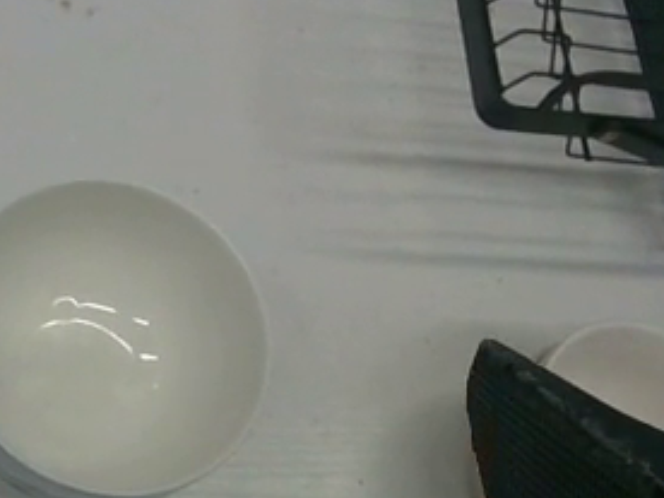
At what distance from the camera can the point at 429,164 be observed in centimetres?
53.0

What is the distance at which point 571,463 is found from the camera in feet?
0.354

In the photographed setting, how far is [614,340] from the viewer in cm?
42.5

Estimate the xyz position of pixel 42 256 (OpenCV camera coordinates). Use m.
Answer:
(-0.112, 0.003, 0.353)

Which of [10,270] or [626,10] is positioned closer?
[10,270]

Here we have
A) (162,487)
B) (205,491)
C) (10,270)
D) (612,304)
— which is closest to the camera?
(162,487)

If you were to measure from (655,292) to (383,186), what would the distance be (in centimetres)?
16.5

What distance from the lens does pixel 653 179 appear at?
57.7 cm

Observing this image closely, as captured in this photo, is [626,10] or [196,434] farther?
[626,10]

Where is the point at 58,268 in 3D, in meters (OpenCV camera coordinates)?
(-0.108, 0.008, 0.360)

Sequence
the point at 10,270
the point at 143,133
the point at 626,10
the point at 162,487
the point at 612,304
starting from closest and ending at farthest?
the point at 162,487
the point at 10,270
the point at 143,133
the point at 612,304
the point at 626,10

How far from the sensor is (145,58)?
499mm

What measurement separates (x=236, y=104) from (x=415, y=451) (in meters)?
0.203

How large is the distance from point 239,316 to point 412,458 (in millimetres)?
146

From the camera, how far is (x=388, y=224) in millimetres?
506

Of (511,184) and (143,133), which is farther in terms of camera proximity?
(511,184)

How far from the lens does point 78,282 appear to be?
369 mm

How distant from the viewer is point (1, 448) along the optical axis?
0.980ft

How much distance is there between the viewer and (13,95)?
0.465 m

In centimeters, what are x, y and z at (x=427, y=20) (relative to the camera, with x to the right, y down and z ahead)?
(5.5, -13.6, 57.1)

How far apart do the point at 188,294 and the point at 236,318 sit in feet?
0.087

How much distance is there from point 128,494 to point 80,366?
0.329ft

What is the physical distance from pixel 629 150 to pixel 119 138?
24.4 cm
